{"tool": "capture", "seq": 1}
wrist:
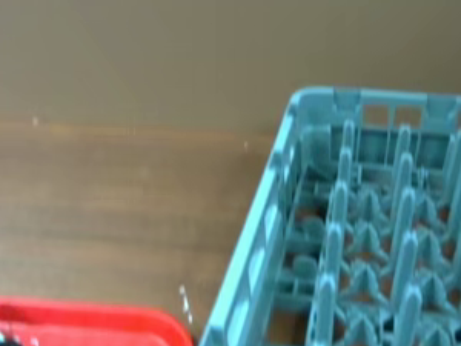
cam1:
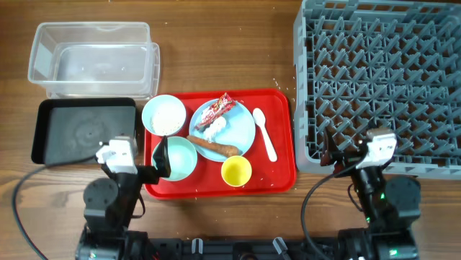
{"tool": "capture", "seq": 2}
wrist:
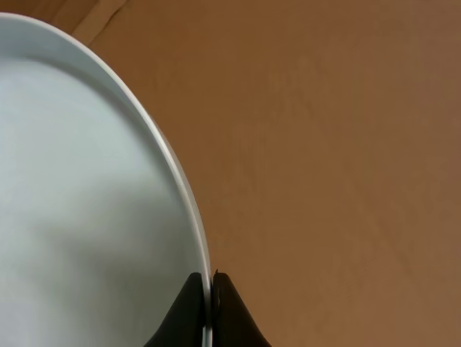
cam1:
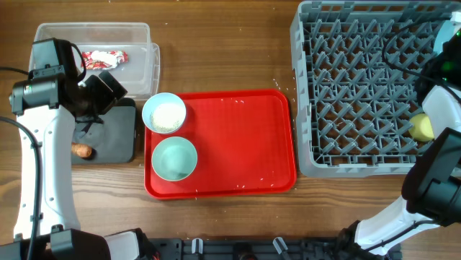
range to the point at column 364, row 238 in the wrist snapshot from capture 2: 27 cm.
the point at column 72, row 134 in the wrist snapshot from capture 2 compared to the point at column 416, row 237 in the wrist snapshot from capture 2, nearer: The point at column 72, row 134 in the wrist snapshot from capture 2.
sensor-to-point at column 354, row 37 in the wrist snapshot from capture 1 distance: 55 cm.
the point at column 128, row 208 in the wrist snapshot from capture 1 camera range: 54 cm.
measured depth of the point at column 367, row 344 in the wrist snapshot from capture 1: 36 cm.
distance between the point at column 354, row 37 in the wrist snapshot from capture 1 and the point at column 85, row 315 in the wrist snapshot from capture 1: 40 cm.
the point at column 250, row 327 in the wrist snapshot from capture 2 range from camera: 6 cm.
